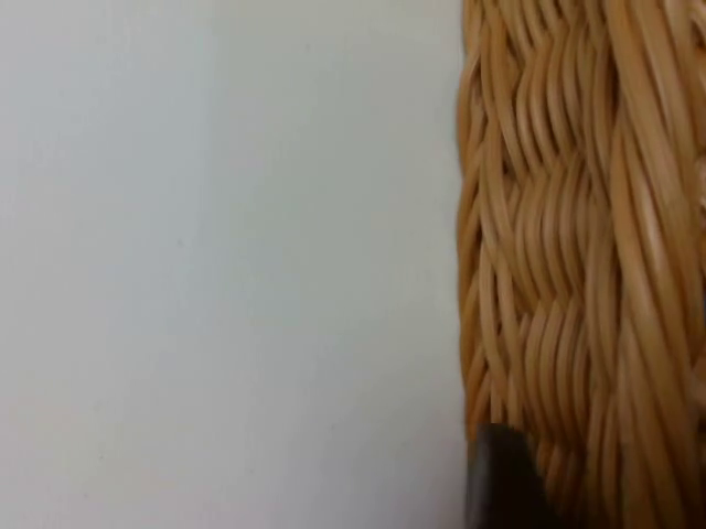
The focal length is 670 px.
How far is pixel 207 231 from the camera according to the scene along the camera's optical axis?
12.7cm

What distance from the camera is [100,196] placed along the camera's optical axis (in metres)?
0.118

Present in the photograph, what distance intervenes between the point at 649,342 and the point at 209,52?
93 millimetres

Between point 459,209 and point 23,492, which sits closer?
point 23,492

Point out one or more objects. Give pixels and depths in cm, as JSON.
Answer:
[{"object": "wicker wall", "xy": [574, 254], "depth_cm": 11.0}]

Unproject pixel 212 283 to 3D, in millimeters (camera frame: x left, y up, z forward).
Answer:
(27, -1, 127)

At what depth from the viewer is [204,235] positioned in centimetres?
12.7

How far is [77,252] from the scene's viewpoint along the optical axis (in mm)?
116

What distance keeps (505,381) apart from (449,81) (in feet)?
0.242

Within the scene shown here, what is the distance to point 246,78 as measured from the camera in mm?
134

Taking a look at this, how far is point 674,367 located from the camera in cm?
9.0

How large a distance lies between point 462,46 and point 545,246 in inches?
2.64

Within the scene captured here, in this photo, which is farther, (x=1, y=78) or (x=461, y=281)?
(x=461, y=281)

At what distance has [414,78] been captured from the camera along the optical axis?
15.3 centimetres

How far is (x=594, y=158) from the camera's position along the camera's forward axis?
0.104 metres

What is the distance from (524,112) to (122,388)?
0.086 meters

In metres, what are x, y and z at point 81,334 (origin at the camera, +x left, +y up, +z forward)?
(0.046, -0.010, 0.115)
